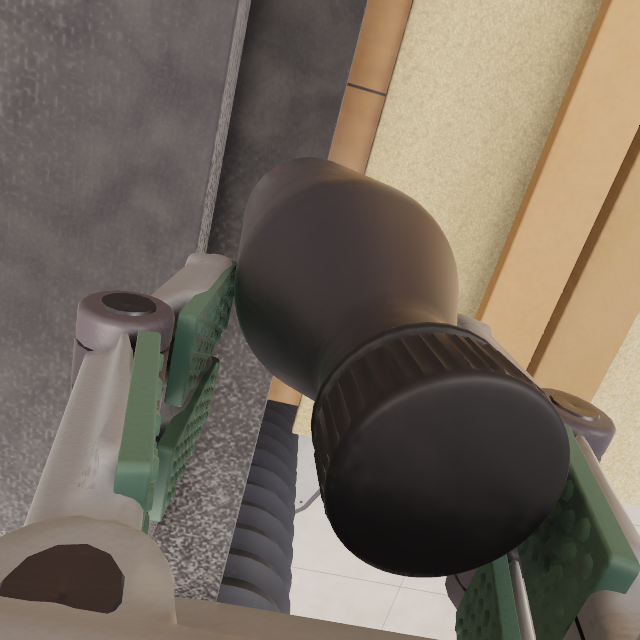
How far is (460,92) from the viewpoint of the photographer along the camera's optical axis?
416mm

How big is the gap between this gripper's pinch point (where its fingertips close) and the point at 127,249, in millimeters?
231

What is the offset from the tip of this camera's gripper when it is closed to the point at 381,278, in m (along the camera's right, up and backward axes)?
(0.011, 0.027, 0.039)

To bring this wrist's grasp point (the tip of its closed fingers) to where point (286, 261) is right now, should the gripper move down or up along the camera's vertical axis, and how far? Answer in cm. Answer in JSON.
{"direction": "up", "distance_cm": 3.1}

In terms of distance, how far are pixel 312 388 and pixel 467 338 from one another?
3.7 cm

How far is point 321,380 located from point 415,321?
0.062ft

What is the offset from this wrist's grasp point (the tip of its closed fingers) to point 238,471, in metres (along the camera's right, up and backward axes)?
(-0.073, -0.116, -0.297)

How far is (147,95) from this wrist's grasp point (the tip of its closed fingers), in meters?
0.23

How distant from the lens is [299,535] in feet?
5.15

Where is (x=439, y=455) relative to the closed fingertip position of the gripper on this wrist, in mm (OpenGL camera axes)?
(13, 3, 71)

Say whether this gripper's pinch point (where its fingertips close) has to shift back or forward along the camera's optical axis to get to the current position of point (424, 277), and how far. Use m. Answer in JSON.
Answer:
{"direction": "back", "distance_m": 0.035}

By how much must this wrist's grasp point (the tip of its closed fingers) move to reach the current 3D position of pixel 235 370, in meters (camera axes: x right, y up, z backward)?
(-0.069, -0.022, -0.260)

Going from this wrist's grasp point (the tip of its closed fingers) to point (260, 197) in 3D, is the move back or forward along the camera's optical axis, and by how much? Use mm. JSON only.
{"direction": "forward", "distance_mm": 29}

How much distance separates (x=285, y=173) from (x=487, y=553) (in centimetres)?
13.5

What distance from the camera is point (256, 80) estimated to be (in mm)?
312

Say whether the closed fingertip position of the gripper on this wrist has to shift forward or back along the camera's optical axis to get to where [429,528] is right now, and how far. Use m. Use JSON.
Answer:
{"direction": "back", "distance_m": 0.067}

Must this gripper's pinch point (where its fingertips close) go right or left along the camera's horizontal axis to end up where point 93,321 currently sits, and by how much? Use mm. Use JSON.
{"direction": "left", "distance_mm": 37}

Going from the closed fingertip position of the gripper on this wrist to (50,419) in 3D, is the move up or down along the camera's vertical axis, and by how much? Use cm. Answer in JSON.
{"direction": "down", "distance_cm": 5.5}

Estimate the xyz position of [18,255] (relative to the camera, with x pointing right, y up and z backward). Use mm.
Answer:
(-196, 42, -311)

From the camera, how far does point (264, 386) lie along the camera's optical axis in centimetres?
39.4
